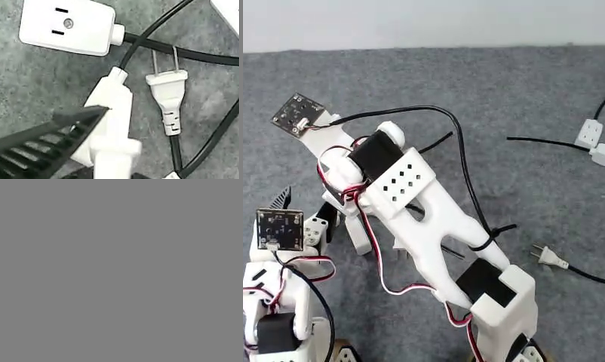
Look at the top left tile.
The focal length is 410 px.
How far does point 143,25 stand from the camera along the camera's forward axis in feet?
0.81

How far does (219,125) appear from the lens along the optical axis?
24.9 cm

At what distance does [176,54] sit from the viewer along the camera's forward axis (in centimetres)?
24.3

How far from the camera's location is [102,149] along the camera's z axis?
0.375 feet

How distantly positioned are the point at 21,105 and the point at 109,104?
0.06 m

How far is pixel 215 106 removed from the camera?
0.25 m

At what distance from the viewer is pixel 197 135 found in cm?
25.0

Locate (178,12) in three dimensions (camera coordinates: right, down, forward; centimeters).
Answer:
(3.5, -4.6, 24.6)

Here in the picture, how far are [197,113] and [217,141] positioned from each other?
0.070 feet

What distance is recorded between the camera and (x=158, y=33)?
24.7cm

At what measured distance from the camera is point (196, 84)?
0.815ft

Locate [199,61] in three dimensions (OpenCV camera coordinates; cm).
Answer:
(4.9, -1.7, 24.8)

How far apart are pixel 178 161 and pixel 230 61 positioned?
69 mm

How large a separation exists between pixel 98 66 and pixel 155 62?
34 mm

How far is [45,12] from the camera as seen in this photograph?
0.22m

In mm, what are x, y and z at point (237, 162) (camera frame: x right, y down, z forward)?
(75, 46, 251)
